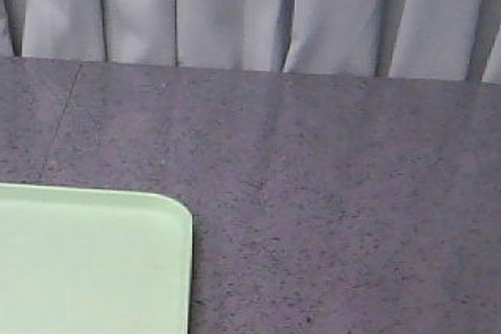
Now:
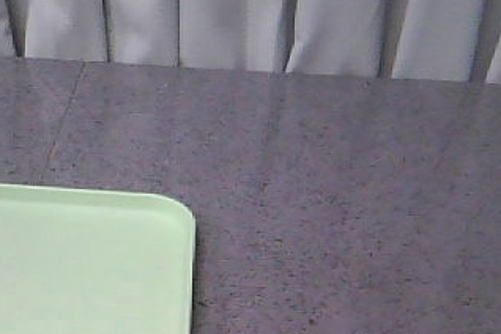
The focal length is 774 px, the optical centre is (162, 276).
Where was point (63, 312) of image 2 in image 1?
[61, 311]
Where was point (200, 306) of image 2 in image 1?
[198, 304]
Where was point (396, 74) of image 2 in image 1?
[393, 74]
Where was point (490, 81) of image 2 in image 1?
[487, 80]
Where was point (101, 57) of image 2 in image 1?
[99, 57]
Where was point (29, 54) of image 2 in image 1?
[26, 53]
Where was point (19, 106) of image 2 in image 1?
[17, 105]
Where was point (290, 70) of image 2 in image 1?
[288, 69]
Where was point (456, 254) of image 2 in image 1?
[452, 253]
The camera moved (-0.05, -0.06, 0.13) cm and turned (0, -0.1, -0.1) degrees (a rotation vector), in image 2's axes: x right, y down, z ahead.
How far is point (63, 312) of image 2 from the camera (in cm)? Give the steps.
Match in image 1: (61, 311)
Lens distortion: small
Corrected for the turn = (61, 311) rotated by (0, 0.1, 0.1) degrees = (62, 311)
Disparity in x = 62 - 63 = -1 px, too small to triangulate
Depth by eye: about 44.2 cm
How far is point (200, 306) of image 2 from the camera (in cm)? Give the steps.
Match in image 1: (198, 304)
Lens distortion: small
Corrected for the turn = (198, 304) rotated by (0, 0.1, 0.1) degrees = (199, 304)
Disparity in y = 304 - 306 = -2 px, too small to triangulate
Depth by eye: about 45.3 cm
